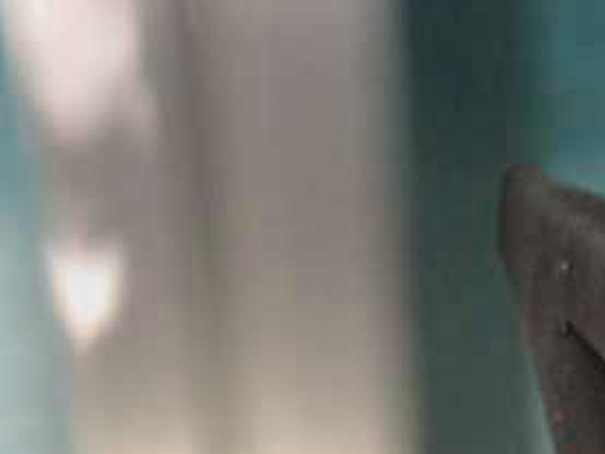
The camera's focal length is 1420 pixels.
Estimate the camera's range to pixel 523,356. I'd estimate 191 mm.
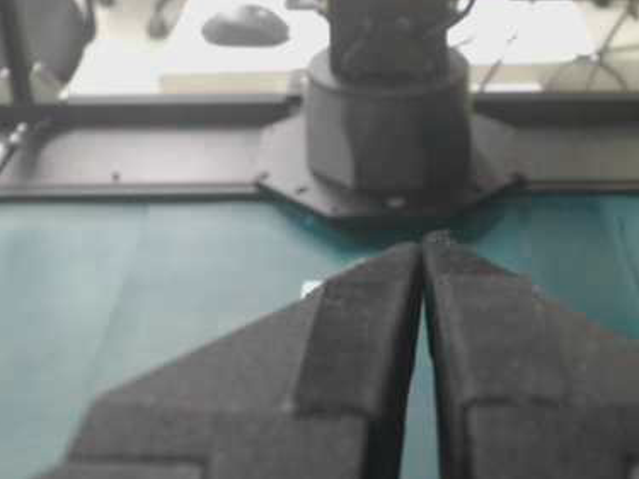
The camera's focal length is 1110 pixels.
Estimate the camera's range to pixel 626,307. I'd estimate 672 mm.
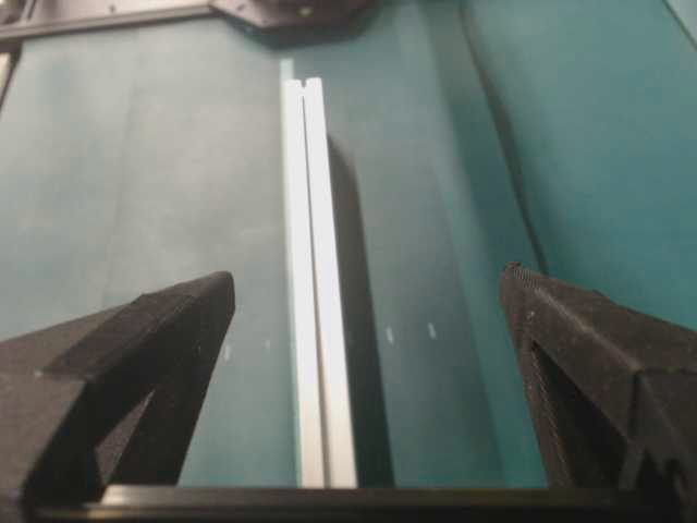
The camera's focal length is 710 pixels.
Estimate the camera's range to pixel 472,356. I'd estimate 479 mm.
